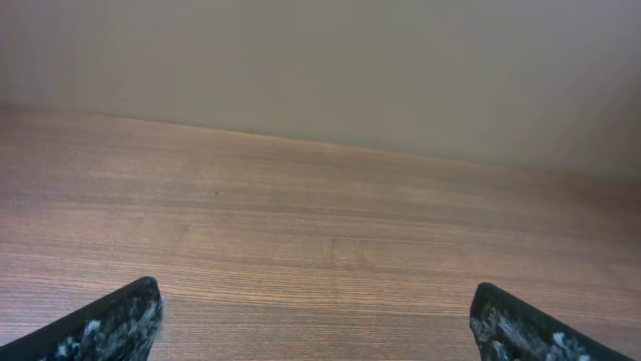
Tell me which of pixel 69,173 and pixel 56,297 sits nearer to the lens. Tell me briefly.
Pixel 56,297.
Compute the depth of pixel 164,263 in camera coordinates. Tell me briefly.
Looks like 12.4 inches.
Compute the depth of pixel 611,323 in camera coordinates. Tell me briefly.
Around 13.7 inches.
